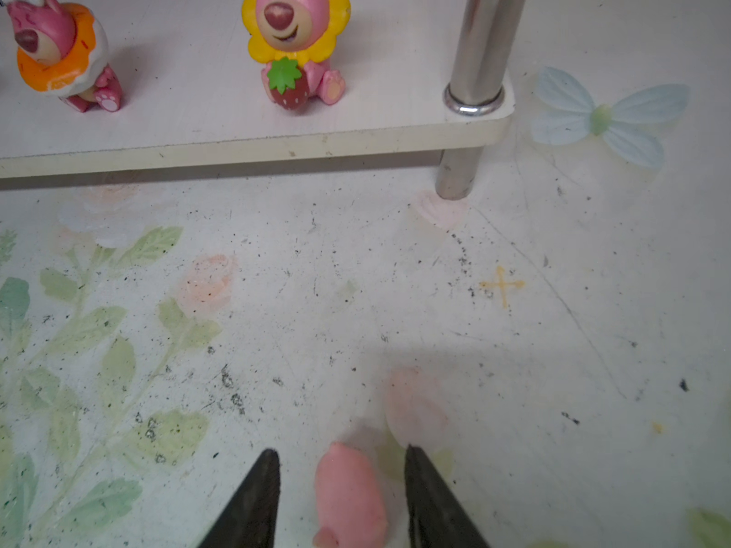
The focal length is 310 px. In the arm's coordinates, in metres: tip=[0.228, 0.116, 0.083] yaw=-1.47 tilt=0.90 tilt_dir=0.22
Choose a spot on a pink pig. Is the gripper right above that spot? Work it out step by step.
Pink pig: pixel (350, 507)
Where the gripper would land: (355, 455)
Error right in the picture: about -0.002 m
Error up in the picture: about -0.019 m
Picture right, in the arm's axes = (cos(yaw), sin(yaw)) = (cos(-1.47), sin(-1.47)) = (0.101, -0.995)
Picture up, in the arm's axes = (-sin(yaw), cos(yaw)) = (0.995, 0.101)
Move = error right * picture right + error up * picture up = -0.002 * (0.101, -0.995) + (-0.019) * (0.995, 0.101) = (-0.019, 0.000) m
New position = tip + move = (0.228, 0.116) + (-0.019, 0.000) = (0.209, 0.116) m
Distance to move = sqrt((-0.019)^2 + 0.000^2) = 0.019 m
Lined up (within 0.02 m)? 0.019 < 0.02, so yes
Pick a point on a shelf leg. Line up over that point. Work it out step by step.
Shelf leg: pixel (472, 94)
Where the gripper would land: (355, 455)
Error right in the picture: about 0.069 m
Error up in the picture: about 0.155 m
Picture right, in the arm's axes = (cos(yaw), sin(yaw)) = (cos(-1.47), sin(-1.47)) = (0.101, -0.995)
Picture up, in the arm's axes = (-sin(yaw), cos(yaw)) = (0.995, 0.101)
Move = error right * picture right + error up * picture up = 0.069 * (0.101, -0.995) + 0.155 * (0.995, 0.101) = (0.161, -0.053) m
New position = tip + move = (0.228, 0.116) + (0.161, -0.053) = (0.389, 0.063) m
Distance to move = sqrt(0.161^2 + (-0.053)^2) = 0.169 m
Already lined up (within 0.02 m)? 0.169 >= 0.02, so no
